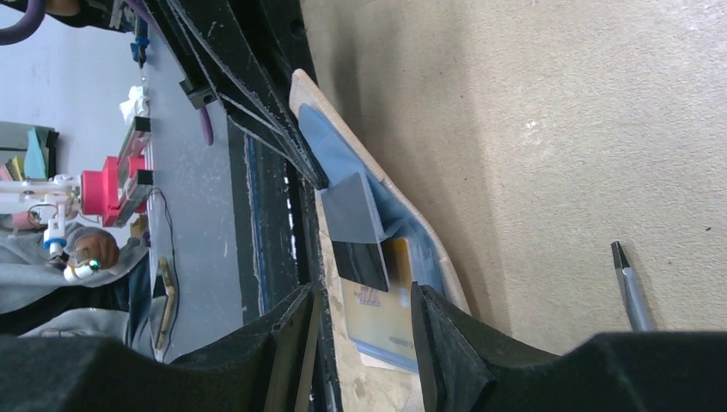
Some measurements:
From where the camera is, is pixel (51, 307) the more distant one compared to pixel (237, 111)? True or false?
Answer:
true
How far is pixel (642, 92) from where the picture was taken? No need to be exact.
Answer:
0.12 meters
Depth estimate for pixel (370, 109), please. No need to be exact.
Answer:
0.23 meters
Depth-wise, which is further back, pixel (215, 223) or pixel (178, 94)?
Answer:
pixel (178, 94)
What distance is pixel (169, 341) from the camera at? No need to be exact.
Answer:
0.61 meters
